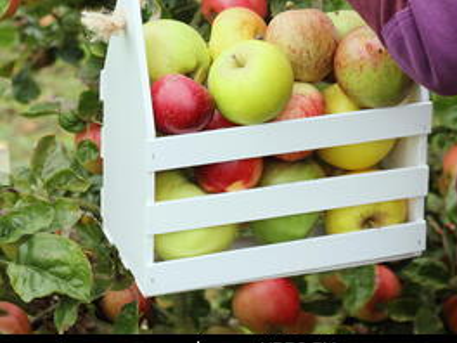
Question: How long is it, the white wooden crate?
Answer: 0.9 feet

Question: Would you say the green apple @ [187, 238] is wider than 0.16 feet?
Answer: Yes

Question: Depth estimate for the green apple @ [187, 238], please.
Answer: 4.9 feet

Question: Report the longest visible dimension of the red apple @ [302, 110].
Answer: 0.2 feet

